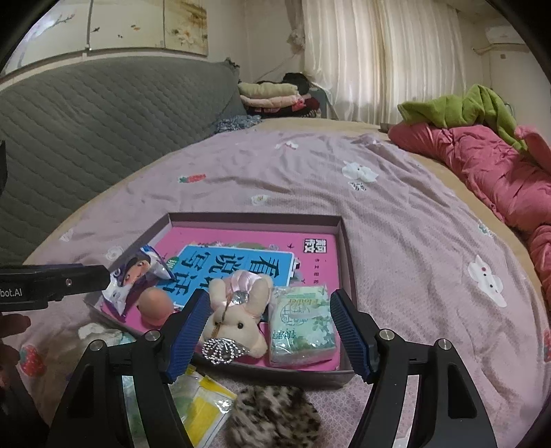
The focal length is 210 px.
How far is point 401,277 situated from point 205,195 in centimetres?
39.9

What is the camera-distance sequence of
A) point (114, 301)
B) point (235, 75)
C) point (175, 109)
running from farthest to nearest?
point (235, 75) > point (175, 109) > point (114, 301)

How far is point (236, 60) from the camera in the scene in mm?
1736

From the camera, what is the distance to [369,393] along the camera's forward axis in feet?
0.405

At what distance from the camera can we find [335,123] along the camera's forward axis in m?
1.219

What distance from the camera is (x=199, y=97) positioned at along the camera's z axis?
1.028 meters

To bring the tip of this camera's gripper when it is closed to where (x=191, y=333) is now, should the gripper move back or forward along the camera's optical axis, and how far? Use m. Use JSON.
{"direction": "back", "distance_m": 0.043}

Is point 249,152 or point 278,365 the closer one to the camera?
point 278,365

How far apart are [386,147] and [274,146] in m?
0.379

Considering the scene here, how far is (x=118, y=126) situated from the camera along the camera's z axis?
57.6 cm

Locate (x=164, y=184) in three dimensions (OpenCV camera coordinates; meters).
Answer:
(-0.291, -0.141, 0.514)

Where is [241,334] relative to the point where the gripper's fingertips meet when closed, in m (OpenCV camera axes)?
(-0.024, 0.039, 0.020)

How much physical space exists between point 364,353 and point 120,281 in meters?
0.262

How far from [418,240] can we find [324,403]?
0.264 m

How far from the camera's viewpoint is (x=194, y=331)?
0.291 ft

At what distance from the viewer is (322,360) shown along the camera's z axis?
150mm

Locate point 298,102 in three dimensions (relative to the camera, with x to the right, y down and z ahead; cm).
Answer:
(22.8, -113.4, 154.1)

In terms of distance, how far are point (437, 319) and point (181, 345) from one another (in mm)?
243

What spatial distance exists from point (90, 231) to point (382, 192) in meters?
0.637

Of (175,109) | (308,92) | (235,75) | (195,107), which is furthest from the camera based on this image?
(308,92)

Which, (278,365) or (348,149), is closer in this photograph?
(278,365)

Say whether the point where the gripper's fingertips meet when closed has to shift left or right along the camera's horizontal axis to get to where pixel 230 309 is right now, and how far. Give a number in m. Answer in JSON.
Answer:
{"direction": "left", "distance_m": 0.034}

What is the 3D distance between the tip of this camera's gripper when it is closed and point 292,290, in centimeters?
7.0

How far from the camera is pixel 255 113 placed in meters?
1.625

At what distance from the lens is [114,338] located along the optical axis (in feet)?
0.449

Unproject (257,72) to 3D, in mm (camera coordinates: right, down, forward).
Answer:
(-183, -2021, 2056)

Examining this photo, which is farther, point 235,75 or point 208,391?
point 235,75
